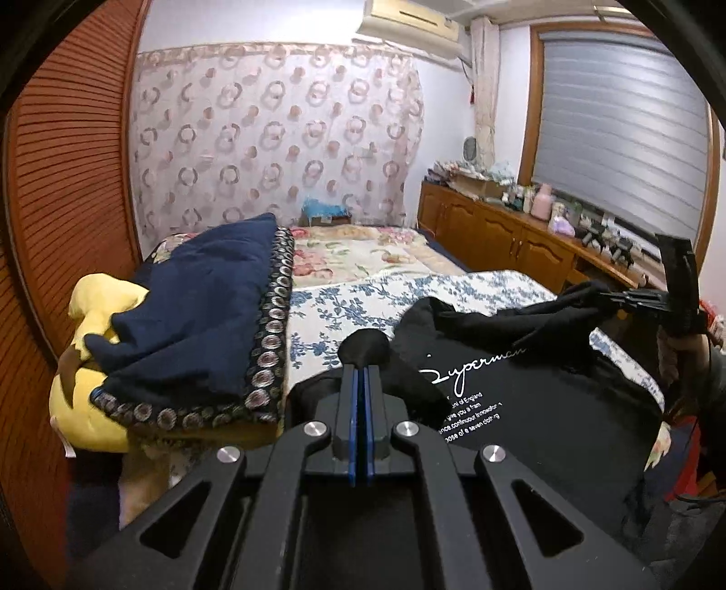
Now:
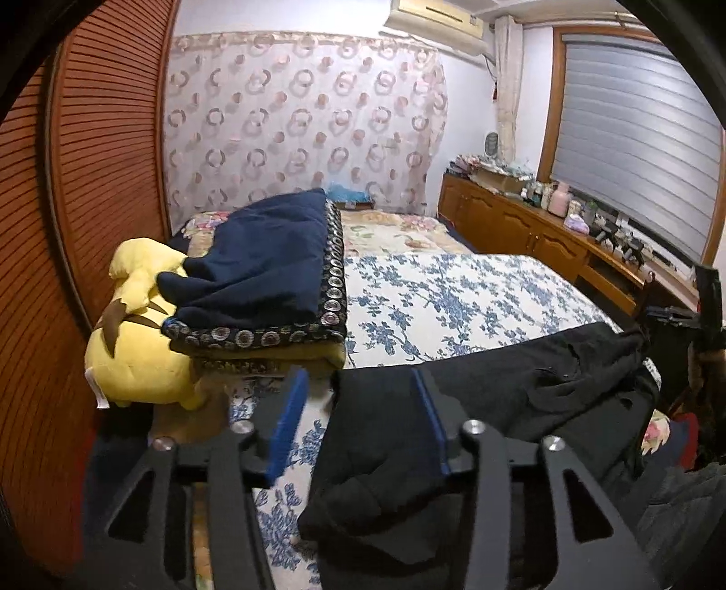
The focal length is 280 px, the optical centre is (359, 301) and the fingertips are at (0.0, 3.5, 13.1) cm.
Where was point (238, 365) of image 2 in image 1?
[170, 443]
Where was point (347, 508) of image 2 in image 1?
out of view
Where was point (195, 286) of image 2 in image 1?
[116, 355]
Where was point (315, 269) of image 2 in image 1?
[239, 333]
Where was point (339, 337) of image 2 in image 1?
[270, 420]
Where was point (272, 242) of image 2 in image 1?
[199, 294]
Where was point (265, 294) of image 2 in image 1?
[178, 372]
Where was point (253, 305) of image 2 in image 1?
[170, 383]
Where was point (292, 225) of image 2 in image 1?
[225, 269]
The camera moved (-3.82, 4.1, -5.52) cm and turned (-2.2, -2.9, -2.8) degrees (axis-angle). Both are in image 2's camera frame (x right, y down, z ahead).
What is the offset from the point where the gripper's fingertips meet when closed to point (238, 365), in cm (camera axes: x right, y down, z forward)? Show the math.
Match in image 1: (170, 443)
Lens distortion: too large to triangulate
Depth ≈ 22.7 cm
Right of the camera ≈ -10.8 cm
Down from the camera ≈ 5.7 cm
From the fingertips = (right, down, depth) − fingertips = (-10.8, 5.7, 22.7) − (0.0, 3.5, 13.1) = (-10.8, 2.2, 9.6) cm
Between the fingers? no
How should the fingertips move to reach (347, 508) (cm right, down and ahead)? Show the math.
Match in image 1: out of view, so can't triangulate
Depth ≈ 13.7 cm
Right of the camera ≈ -0.7 cm
Down from the camera ≈ 12.8 cm
From the fingertips = (right, down, depth) − fingertips = (-0.7, 12.8, 13.7) − (0.0, 3.5, 13.1) = (-0.7, 9.3, 0.6) cm
Between the fingers? no
